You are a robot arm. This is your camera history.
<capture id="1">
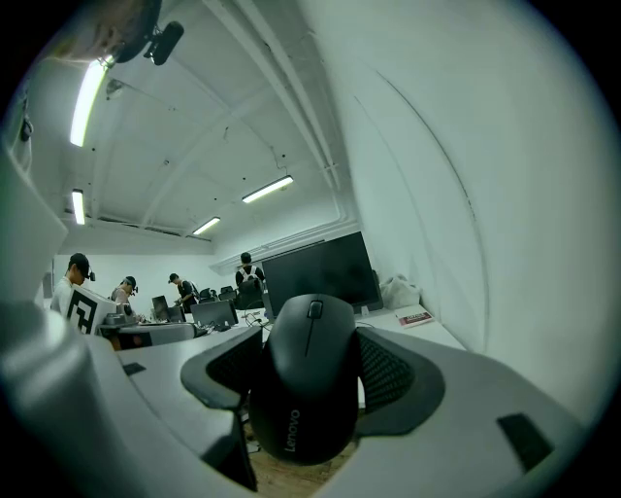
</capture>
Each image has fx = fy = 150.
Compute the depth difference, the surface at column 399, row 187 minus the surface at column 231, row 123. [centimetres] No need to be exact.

-98 centimetres

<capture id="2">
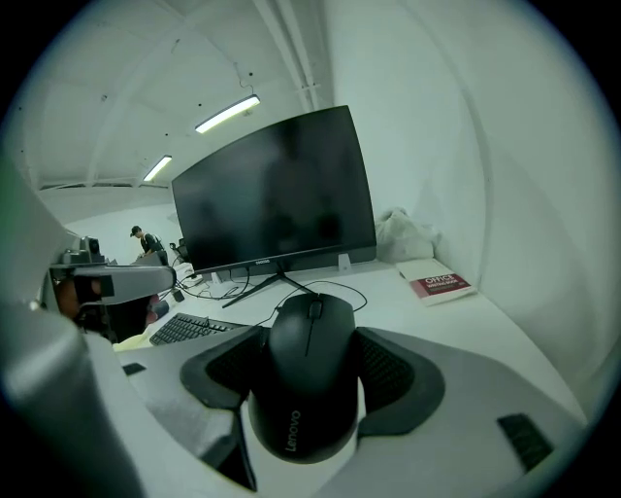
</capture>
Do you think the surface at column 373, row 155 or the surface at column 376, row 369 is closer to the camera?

the surface at column 376, row 369

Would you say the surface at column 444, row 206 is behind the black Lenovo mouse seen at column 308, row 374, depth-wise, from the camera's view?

yes

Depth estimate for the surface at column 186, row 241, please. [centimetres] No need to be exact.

42 centimetres

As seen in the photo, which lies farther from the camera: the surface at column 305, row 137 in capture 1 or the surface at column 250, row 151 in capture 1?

the surface at column 250, row 151 in capture 1

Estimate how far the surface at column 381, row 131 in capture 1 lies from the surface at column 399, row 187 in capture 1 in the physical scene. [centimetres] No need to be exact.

30 centimetres

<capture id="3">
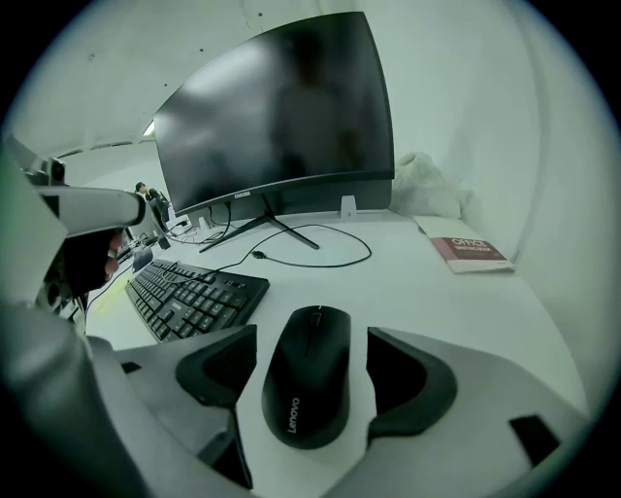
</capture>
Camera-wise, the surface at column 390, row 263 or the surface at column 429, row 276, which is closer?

the surface at column 429, row 276

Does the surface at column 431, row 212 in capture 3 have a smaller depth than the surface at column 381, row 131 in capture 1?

yes

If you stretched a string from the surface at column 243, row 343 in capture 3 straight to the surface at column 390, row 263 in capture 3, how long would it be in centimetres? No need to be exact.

20 centimetres

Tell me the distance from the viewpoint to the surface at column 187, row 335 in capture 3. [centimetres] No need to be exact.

13 centimetres

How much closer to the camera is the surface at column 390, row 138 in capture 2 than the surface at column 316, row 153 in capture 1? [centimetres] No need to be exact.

163 centimetres

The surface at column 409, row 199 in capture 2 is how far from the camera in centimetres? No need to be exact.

56 centimetres

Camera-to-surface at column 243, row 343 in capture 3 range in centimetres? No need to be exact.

8 centimetres

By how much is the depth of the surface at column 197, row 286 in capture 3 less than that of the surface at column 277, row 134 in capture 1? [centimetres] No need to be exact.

196 centimetres

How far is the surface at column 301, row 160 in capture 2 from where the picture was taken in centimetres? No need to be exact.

32 centimetres

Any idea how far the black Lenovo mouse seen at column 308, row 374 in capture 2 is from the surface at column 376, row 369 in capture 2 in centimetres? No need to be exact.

4 centimetres

